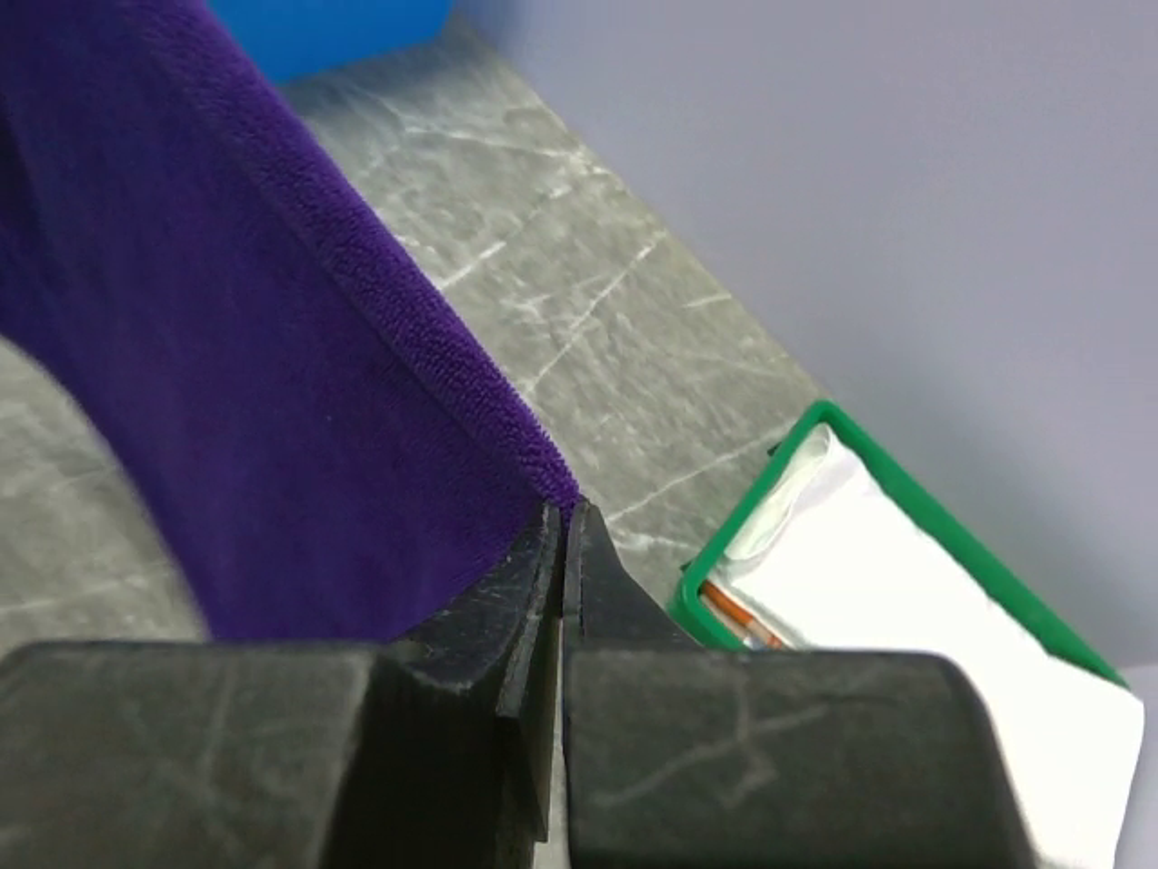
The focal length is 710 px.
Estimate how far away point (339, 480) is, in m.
0.17
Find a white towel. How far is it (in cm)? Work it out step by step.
Pixel: (825, 562)
Edge pixels: (766, 499), (1122, 811)
Apparent size = sqrt((1122 - 766)^2 + (811 - 499)^2) = 473 px
Physical size ≈ 33.7 cm
Depth = focal length * physical size / apparent size = 710 * 33.7 / 473 = 50.6 cm
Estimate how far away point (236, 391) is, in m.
0.16
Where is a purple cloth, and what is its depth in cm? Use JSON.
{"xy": [335, 462], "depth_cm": 16.3}
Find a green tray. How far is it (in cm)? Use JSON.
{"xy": [996, 578], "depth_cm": 60.7}
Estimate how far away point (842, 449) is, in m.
0.59
